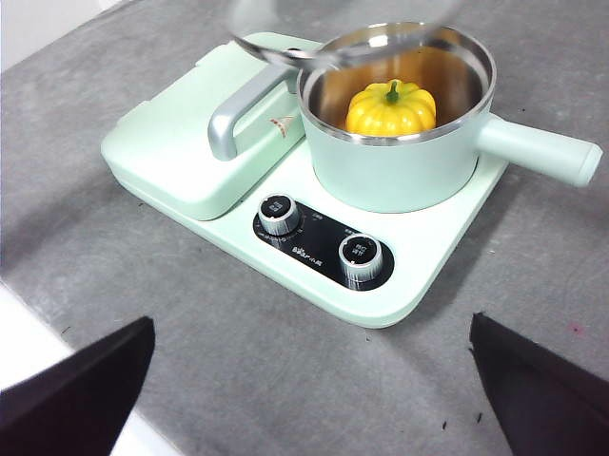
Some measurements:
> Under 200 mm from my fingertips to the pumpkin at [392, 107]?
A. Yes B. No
B. No
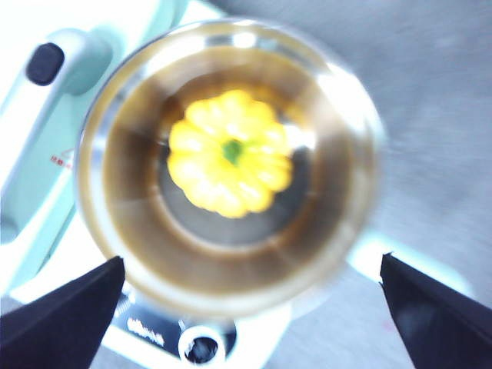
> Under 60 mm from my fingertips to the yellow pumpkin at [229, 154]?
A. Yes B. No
B. No
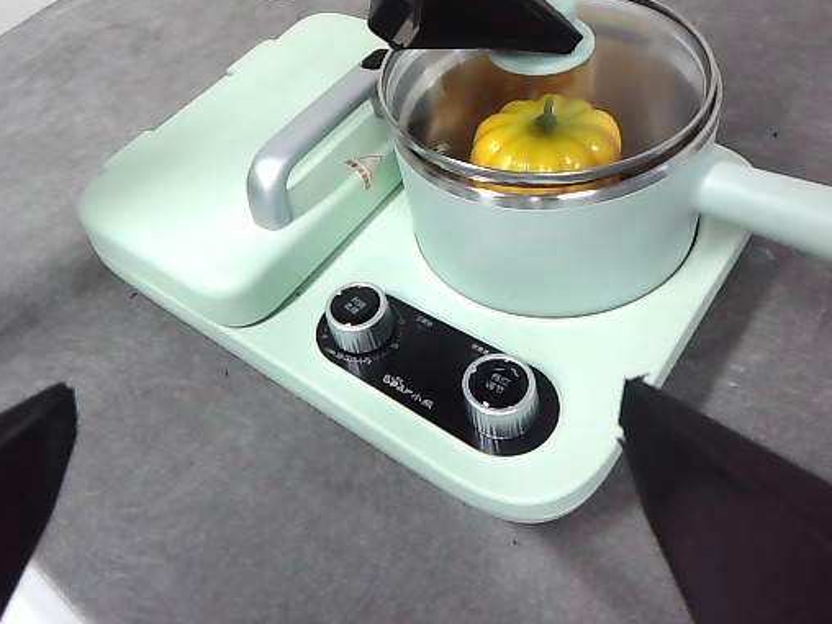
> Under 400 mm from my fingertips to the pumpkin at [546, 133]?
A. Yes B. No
A. Yes
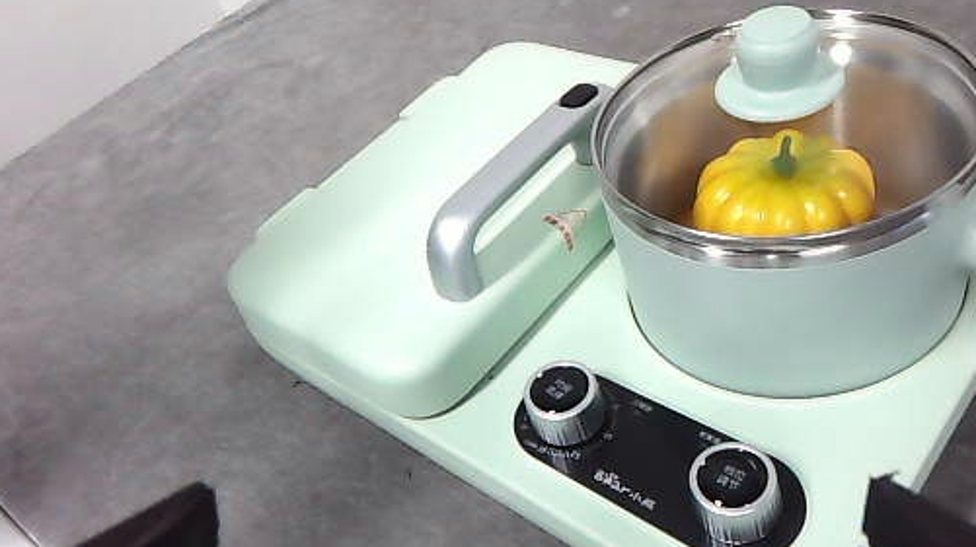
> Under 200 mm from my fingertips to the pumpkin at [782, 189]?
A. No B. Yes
A. No
